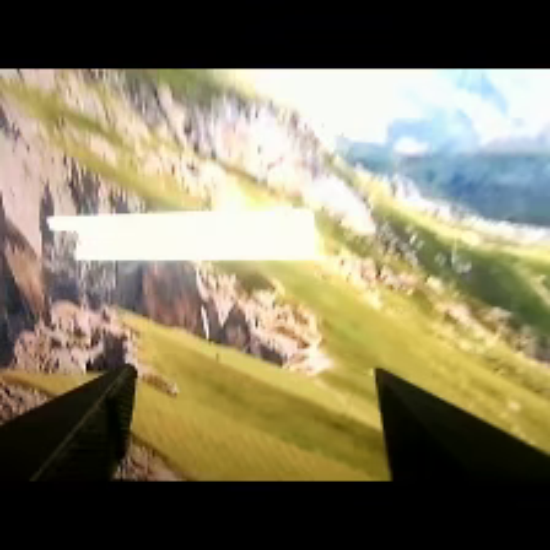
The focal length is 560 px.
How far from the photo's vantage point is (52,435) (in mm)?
135

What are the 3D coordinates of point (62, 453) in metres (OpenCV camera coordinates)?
(-0.044, 0.037, 0.139)

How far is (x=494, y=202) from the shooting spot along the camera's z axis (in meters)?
0.336

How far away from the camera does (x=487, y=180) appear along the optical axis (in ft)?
1.097

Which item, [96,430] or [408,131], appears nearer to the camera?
[96,430]

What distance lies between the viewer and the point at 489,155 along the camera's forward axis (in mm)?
331

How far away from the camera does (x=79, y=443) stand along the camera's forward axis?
0.150m

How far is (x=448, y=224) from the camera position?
34.7 cm

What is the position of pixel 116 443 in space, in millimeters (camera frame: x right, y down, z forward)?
(-39, 44, 180)

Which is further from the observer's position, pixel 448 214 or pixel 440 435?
pixel 448 214

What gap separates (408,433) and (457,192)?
223mm

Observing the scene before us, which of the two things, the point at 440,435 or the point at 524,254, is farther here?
the point at 524,254

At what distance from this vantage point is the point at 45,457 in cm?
13.1

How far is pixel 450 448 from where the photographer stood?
0.137 metres

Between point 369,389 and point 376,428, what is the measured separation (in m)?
0.028

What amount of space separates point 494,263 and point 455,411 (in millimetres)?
219

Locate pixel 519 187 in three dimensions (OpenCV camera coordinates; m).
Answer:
(0.164, -0.069, 0.330)

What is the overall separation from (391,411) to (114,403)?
0.087 meters

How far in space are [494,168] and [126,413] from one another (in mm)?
264

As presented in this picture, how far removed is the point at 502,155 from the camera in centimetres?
32.9
